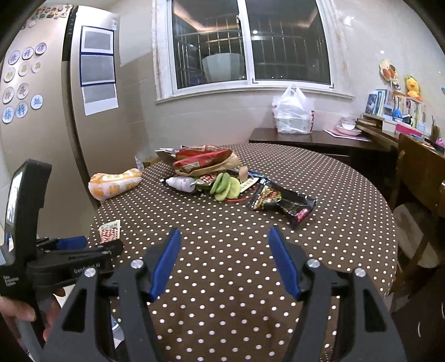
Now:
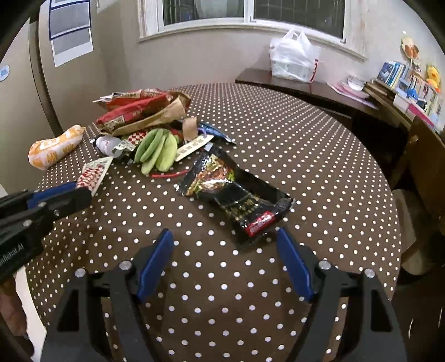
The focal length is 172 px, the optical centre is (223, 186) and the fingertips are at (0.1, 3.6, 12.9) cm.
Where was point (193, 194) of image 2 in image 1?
[259, 206]
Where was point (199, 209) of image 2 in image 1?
[264, 215]
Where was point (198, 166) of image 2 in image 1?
[258, 192]
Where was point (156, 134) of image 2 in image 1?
[224, 176]
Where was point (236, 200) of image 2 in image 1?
[287, 205]
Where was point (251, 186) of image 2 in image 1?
[292, 198]
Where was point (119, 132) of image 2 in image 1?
[194, 173]
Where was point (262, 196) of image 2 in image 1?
[299, 202]
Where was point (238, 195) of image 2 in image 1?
[287, 203]
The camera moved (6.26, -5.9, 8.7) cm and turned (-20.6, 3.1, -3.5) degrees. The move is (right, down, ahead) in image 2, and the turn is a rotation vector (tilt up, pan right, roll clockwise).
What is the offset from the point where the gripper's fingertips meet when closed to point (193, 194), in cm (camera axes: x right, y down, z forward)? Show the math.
In image 1: (259, 206)
Lens distortion: small
With the camera's turn undone = (259, 206) rotated by (20.6, -3.1, 3.5) degrees = (251, 145)
Shift in x = 251 - 193 = 58 px
Pixels from centre = 251 - 223 = 28 px
Depth = (focal length * move right - pixels from centre * move ahead) / shift = (172 * 6.26 - 28 * 8.7) / 58 = (1076.72 - 243.6) / 58 = 833.12 / 58 = 14.4 cm
Right of the camera = (x - centre x) * depth / focal length = (193 - 223) * 14.4 / 172 = -2.5 cm
Down from the camera = (y - centre y) * depth / focal length = (194 - 186) * 14.4 / 172 = 0.7 cm
Offset = (right, down, depth) - fingertips = (-2.5, 0.7, 14.4) - (0.1, 3.6, 12.9) = (-2.6, -2.9, 1.5) cm
Would closing now pinch that exact spot? no
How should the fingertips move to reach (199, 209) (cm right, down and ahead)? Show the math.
In image 1: (264, 215)
Lens distortion: small
With the camera's turn undone = (264, 215) rotated by (20.6, -3.1, 3.5) degrees = (254, 155)
Shift in x = 254 - 199 = 55 px
Pixels from centre = 254 - 223 = 31 px
Depth = (focal length * move right - pixels from centre * move ahead) / shift = (172 * 6.26 - 31 * 8.7) / 55 = (1076.72 - 269.7) / 55 = 807.02 / 55 = 14.7 cm
Right of the camera = (x - centre x) * depth / focal length = (199 - 223) * 14.7 / 172 = -2.1 cm
Down from the camera = (y - centre y) * depth / focal length = (209 - 186) * 14.7 / 172 = 2.0 cm
Offset = (right, down, depth) - fingertips = (-2.1, 2.0, 14.7) - (0.1, 3.6, 12.9) = (-2.2, -1.6, 1.8) cm
Would closing now pinch that exact spot? no
